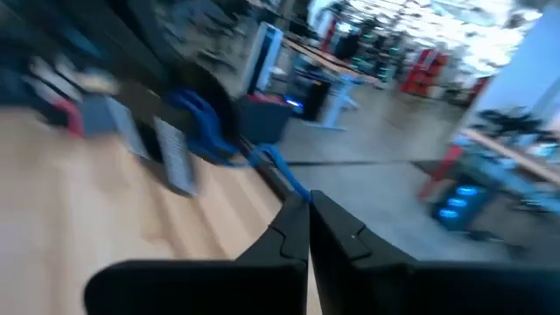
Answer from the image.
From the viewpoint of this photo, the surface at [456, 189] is 2.33 m away.
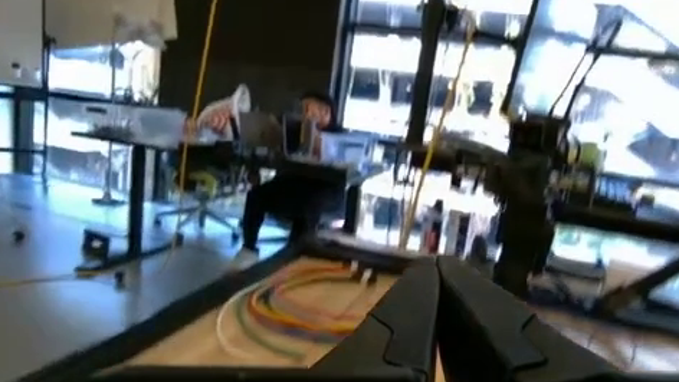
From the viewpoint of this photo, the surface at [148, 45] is 4.03 m away.
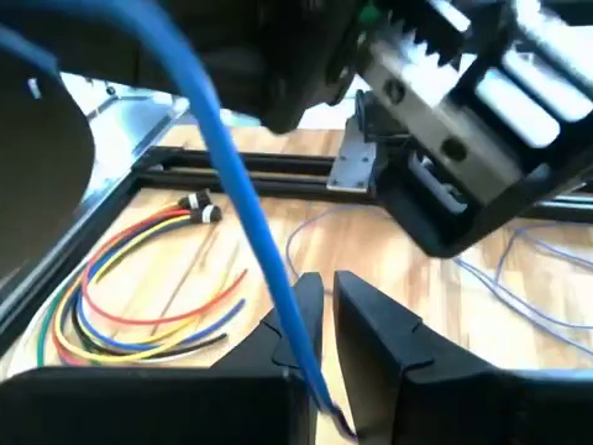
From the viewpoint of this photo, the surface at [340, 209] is 0.50 m away.
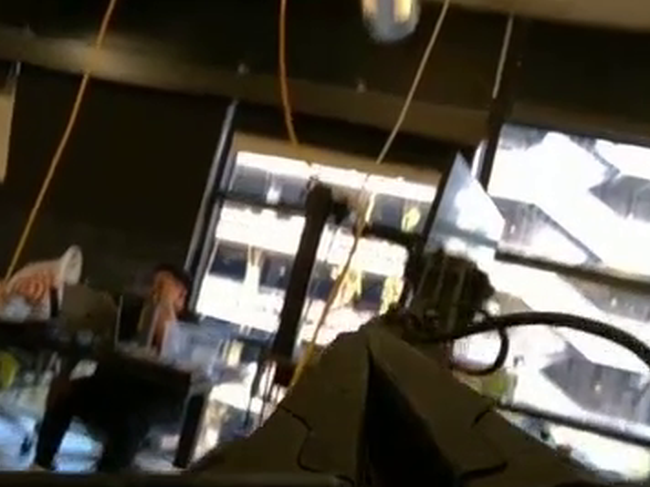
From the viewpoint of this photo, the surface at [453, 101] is 3.39 m away.
